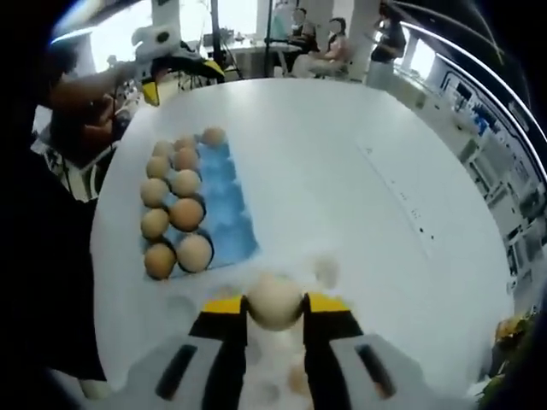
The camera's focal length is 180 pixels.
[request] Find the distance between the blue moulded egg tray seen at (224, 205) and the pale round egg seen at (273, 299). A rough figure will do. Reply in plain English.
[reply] Best guess: 6 in.
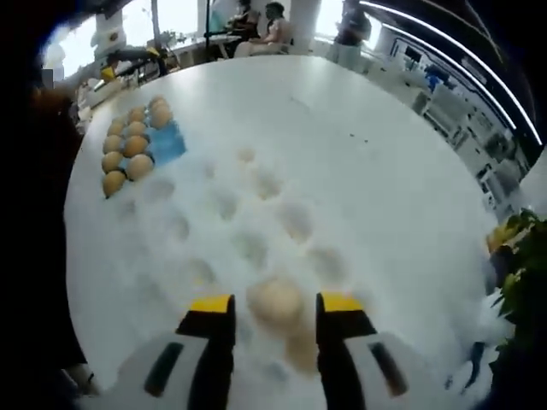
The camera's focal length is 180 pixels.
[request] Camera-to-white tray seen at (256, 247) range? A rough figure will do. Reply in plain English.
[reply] Its depth is about 6 in.
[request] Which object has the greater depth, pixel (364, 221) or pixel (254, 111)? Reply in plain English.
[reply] Pixel (254, 111) is more distant.
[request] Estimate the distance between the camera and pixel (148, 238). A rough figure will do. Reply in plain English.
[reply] Maybe 6 in.
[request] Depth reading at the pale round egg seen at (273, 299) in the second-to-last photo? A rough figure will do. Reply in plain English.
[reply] Its depth is about 4 in.
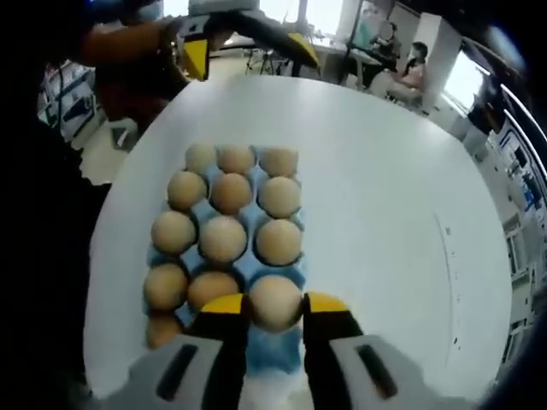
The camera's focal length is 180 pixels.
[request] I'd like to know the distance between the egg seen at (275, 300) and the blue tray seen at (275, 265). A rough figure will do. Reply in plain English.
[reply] approx 2 in
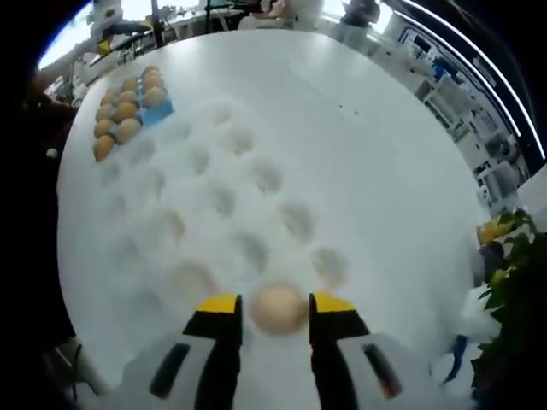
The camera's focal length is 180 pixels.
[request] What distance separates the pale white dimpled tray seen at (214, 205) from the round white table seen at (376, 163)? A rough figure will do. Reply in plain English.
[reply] About 9 in, straight-line.
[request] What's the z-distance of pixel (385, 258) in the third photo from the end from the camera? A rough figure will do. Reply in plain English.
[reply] 7 in from the camera.
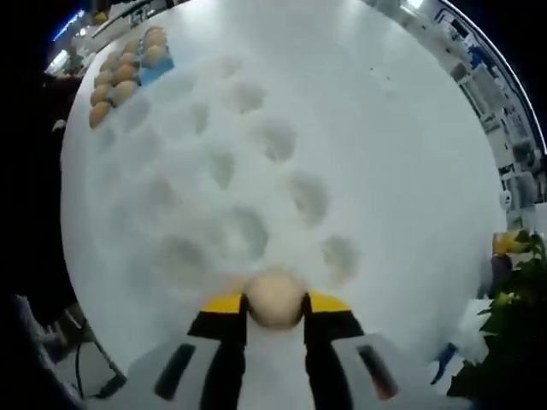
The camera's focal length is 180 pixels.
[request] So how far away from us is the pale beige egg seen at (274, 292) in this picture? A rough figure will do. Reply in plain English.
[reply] I'd estimate 4 in.
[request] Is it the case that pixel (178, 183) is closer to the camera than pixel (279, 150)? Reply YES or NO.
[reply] YES.
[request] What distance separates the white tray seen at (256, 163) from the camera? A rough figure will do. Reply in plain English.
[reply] That's 5 in.
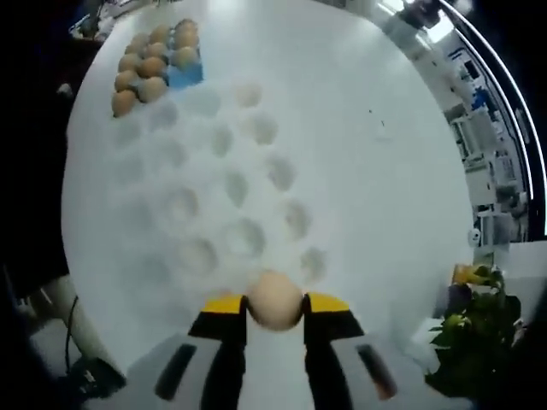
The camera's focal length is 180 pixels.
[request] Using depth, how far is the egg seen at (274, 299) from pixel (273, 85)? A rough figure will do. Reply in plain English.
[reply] 10 in
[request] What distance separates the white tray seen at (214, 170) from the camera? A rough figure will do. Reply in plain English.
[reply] I'd say 7 in.
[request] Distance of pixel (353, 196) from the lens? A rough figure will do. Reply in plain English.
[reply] Roughly 9 in from the viewpoint.
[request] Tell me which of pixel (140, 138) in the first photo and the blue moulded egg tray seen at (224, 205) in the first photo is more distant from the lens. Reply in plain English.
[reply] Pixel (140, 138) in the first photo lies farther out.
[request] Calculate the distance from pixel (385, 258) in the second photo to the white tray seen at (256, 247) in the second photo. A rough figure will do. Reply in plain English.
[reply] Roughly 6 in in a straight line.
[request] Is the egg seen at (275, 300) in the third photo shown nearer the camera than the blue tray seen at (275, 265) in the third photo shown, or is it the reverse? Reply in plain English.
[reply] the egg
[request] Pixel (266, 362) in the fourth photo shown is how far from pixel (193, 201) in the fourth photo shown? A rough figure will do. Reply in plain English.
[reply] About 7 in.
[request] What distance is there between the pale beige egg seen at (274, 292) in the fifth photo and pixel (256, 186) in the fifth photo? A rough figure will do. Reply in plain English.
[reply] About 3 in.
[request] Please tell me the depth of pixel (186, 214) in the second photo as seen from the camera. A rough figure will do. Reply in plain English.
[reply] Looks like 6 in.
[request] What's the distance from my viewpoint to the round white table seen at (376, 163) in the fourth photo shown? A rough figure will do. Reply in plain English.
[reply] Depth: 9 in.
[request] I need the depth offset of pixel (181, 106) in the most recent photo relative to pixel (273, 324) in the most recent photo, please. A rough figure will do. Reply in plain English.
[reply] It's 3 in deeper.
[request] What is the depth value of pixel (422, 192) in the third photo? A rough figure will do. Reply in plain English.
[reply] Close to 10 in.
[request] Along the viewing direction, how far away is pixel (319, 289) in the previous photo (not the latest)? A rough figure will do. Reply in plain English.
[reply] Roughly 5 in from the viewpoint.
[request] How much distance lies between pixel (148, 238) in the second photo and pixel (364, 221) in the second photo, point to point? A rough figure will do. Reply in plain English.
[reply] Roughly 10 in in a straight line.
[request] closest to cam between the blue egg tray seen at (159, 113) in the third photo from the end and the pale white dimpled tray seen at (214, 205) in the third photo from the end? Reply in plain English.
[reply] That would be the pale white dimpled tray.
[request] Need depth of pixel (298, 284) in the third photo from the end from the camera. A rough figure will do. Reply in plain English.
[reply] Approximately 6 in.
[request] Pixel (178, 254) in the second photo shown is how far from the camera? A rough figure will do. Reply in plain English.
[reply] Pixel (178, 254) in the second photo shown sits about 5 in away.
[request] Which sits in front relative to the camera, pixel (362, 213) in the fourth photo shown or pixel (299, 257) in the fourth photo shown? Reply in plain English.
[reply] It looks like pixel (299, 257) in the fourth photo shown is nearer.
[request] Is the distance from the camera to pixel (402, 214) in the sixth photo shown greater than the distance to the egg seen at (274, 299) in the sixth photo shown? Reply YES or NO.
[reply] YES.
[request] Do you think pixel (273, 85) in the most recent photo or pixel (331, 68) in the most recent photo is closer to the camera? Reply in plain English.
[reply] Should be pixel (273, 85) in the most recent photo.
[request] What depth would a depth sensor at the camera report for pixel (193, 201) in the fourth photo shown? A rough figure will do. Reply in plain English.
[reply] Around 6 in.
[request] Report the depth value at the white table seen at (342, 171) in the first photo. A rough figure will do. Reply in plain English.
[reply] It's 11 in away.
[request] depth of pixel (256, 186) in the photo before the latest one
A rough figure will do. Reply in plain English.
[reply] Close to 5 in.
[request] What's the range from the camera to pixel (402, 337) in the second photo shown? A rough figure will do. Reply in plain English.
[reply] It's 5 in away.
